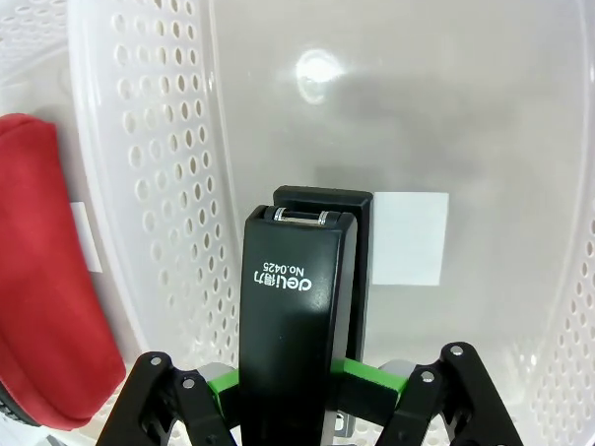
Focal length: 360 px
Q1. which is deeper the spot at [586, 240] or the black stapler @ [297, 327]
A1. the spot at [586, 240]

Q2. which is deeper the spot at [112, 138] or the spot at [211, 58]
A2. the spot at [211, 58]

Q3. which is deeper the spot at [330, 223] or the spot at [231, 115]
A3. the spot at [231, 115]

Q4. Estimate how far from the lens the spot at [26, 341] is. I need it in m.
A4. roughly 0.158 m

Q5. What's the distance to the spot at [297, 118] from the camera position? I need it in m.
A5. roughly 0.158 m

Q6. Between the spot at [26, 341] and the black stapler @ [297, 327], what's the distance? I need it in m.
A6. roughly 0.179 m

